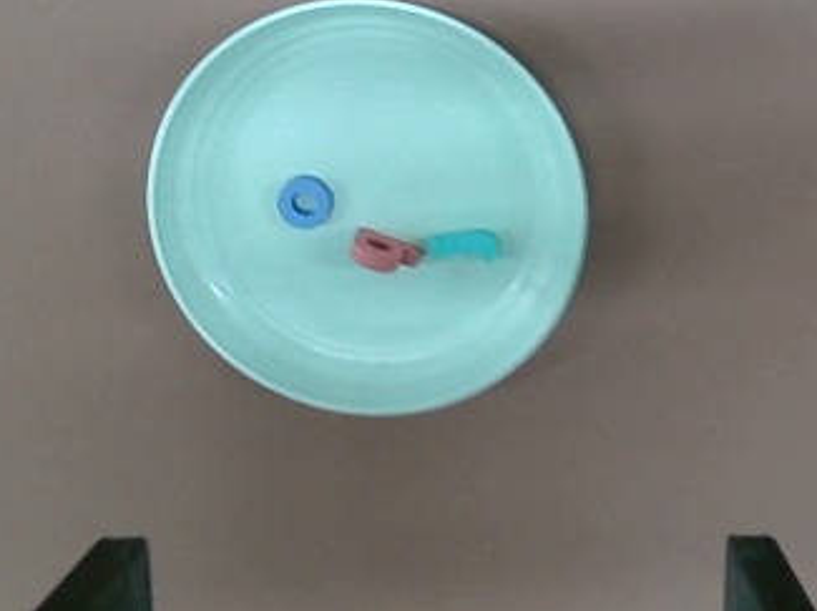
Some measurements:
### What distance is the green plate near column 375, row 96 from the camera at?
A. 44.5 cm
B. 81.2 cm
A. 44.5 cm

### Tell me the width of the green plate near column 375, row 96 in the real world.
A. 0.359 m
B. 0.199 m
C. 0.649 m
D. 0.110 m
B. 0.199 m

